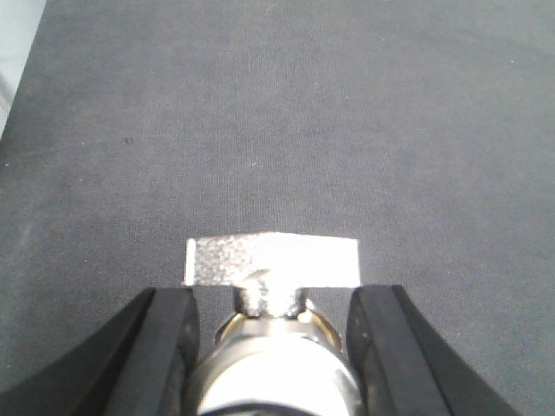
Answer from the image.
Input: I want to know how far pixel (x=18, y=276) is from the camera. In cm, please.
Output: 33.8 cm.
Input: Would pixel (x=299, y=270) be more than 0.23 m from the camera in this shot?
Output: No.
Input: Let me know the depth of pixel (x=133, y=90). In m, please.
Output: 0.436 m.
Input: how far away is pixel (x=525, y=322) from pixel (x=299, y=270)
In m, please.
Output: 0.309 m.
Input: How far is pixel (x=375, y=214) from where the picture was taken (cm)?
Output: 38.3 cm.
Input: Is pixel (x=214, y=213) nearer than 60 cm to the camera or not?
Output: Yes.
